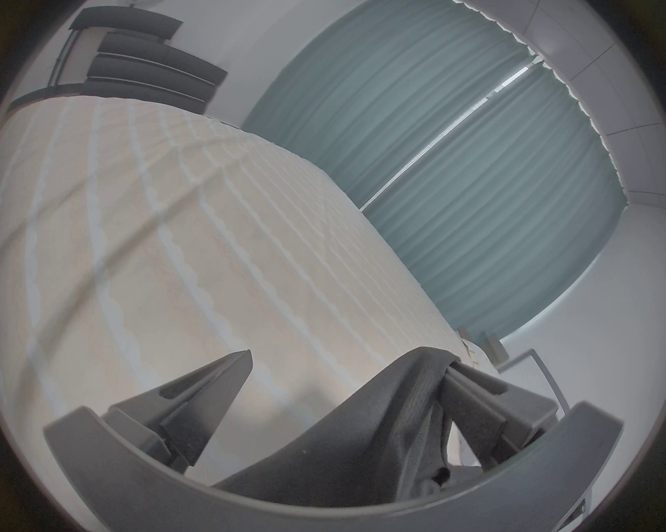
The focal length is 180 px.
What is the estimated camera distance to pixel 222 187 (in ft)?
0.833

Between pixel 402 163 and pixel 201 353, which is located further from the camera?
pixel 402 163

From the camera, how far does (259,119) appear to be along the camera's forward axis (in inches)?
57.00

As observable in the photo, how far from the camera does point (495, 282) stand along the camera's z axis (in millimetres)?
1118

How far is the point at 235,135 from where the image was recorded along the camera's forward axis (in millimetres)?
419

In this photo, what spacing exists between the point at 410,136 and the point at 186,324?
61.11 inches

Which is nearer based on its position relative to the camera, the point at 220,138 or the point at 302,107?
the point at 220,138

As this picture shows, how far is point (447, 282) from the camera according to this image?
1.270m

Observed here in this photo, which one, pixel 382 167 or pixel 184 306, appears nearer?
pixel 184 306

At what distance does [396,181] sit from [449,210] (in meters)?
0.441

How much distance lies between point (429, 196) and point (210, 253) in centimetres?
138.9

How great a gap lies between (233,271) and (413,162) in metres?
1.405

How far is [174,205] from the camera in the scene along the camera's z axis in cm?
16.5

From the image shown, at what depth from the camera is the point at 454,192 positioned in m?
1.088

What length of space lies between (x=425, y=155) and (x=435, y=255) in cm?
75.0

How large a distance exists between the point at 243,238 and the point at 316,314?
14.4 centimetres

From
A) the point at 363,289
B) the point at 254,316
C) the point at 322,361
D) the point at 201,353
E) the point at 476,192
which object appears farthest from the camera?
the point at 476,192

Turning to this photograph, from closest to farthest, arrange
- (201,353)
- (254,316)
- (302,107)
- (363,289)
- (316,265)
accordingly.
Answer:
(201,353) → (254,316) → (316,265) → (363,289) → (302,107)

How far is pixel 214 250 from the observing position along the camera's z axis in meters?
0.182

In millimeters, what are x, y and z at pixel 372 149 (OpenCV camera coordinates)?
(306, -888, 1211)

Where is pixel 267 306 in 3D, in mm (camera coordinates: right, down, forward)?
(-72, 46, 193)

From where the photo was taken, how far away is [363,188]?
132.4 cm

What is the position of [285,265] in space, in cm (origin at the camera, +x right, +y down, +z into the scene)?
(-6.8, 0.0, 25.9)
